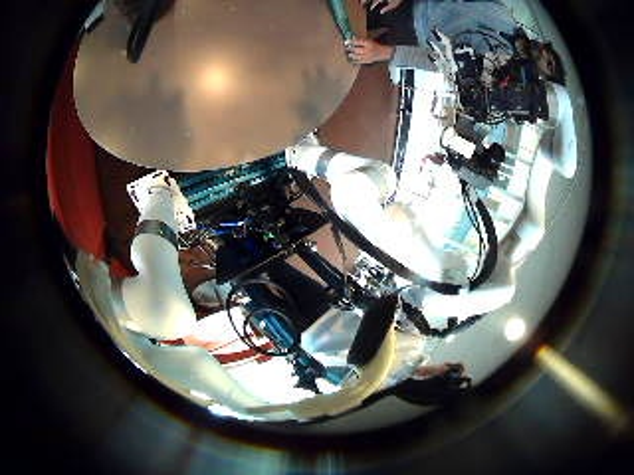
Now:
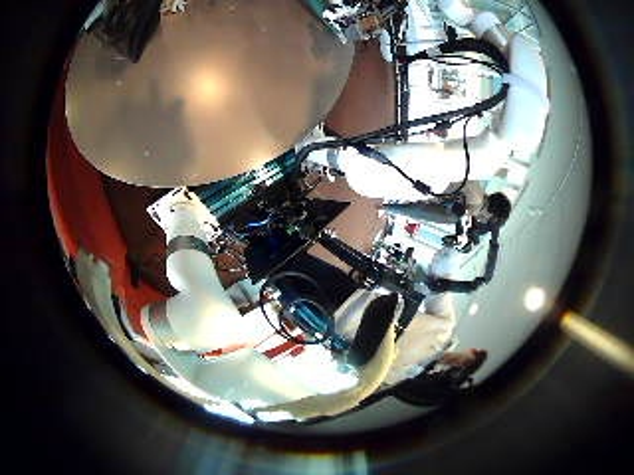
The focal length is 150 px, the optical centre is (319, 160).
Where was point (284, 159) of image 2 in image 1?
[273, 161]
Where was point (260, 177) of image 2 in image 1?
[245, 175]
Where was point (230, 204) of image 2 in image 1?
[210, 199]
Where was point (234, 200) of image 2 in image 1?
[215, 195]
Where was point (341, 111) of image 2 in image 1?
[340, 125]
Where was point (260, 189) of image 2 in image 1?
[242, 188]
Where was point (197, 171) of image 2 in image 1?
[185, 158]
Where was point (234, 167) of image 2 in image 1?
[219, 160]
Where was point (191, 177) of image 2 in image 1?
[177, 162]
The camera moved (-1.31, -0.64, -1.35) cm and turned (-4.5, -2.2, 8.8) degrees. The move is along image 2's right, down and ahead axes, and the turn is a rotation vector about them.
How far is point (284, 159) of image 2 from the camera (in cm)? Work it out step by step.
Match in image 1: (273, 161)
Lens distortion: small
With the camera's turn undone = (273, 161) rotated by (4.5, 2.2, -8.8) degrees = (279, 156)
Disparity in x = 279 - 284 = -5 px, too small to triangulate
Depth ≈ 47.8 cm
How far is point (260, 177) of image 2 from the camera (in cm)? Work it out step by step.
Match in image 1: (245, 175)
Lens distortion: small
With the camera's turn undone = (245, 175) rotated by (4.5, 2.2, -8.8) degrees = (255, 173)
Disparity in x = 255 - 260 = -5 px, too small to triangulate
Depth ≈ 43.1 cm
